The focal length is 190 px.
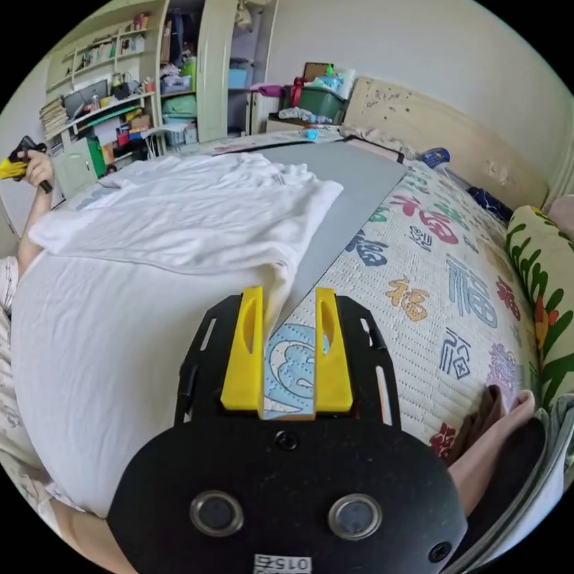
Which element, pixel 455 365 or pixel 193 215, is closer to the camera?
pixel 455 365

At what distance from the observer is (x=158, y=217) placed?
28.4 centimetres

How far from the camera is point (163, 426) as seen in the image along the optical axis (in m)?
0.119

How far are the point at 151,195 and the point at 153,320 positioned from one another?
326 mm

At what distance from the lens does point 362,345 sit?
78mm

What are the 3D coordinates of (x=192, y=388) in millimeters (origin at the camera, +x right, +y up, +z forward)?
(-37, -38, 63)

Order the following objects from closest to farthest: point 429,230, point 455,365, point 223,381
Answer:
point 223,381, point 455,365, point 429,230

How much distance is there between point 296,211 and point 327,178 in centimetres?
25.6

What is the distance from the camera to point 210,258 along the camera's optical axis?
231 mm

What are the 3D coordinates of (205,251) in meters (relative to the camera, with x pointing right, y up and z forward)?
(-0.106, 0.046, 0.238)

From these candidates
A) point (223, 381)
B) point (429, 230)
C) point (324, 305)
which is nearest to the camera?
point (223, 381)

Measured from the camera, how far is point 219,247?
0.245 meters

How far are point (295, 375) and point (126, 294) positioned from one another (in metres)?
0.221

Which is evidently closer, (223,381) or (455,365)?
(223,381)

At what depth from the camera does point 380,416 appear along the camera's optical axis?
0.051 meters

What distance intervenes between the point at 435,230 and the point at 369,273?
1.076 ft

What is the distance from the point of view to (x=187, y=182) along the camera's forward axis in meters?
0.384

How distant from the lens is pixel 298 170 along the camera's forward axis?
0.435 meters

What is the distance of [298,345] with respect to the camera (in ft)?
0.645

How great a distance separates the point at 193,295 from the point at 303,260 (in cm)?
14.9

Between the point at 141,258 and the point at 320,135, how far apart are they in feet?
4.721

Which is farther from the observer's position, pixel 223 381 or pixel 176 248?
pixel 176 248

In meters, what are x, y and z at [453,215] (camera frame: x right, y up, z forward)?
(0.620, 0.272, 0.533)
